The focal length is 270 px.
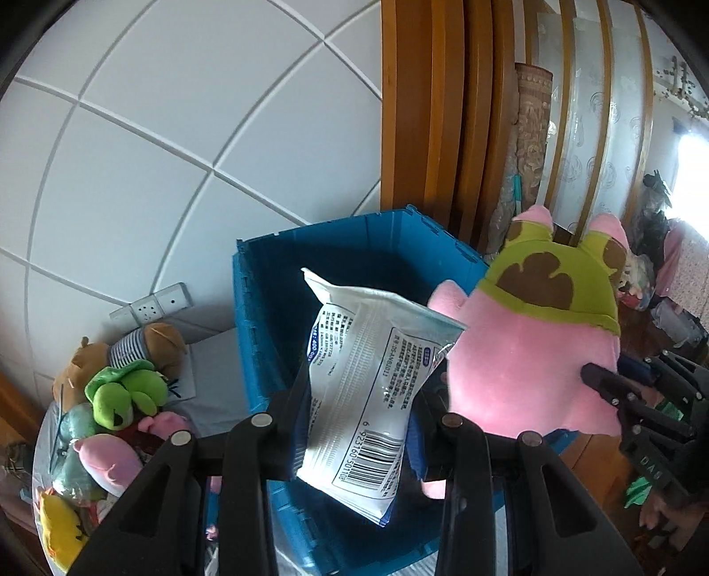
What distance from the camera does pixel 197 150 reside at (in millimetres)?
464

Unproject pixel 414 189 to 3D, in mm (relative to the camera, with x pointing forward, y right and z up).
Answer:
(704, 169, 307)

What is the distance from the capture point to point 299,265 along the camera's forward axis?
1.931 ft

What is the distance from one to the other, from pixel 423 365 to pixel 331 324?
0.124ft

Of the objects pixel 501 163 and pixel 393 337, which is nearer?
pixel 393 337

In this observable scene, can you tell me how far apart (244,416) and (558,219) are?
1.541 metres

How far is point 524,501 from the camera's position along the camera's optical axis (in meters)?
0.044

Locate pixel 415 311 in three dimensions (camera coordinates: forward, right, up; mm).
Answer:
(103, 24, -5)

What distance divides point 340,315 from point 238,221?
623mm

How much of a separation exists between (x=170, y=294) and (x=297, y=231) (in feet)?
1.300

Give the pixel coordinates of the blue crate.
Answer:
[266, 319]

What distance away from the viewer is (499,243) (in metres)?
1.027

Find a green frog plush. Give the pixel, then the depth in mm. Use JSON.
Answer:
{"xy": [129, 395], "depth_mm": 399}

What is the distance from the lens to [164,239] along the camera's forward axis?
1.744ft

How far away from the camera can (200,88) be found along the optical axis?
378mm

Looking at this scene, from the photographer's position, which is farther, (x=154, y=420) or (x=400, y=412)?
(x=154, y=420)

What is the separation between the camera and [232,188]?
0.564 m

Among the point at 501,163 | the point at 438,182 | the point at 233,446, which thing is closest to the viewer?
the point at 233,446

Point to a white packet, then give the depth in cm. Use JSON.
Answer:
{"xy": [368, 381], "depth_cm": 9.2}

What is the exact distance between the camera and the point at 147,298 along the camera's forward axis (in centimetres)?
57.4
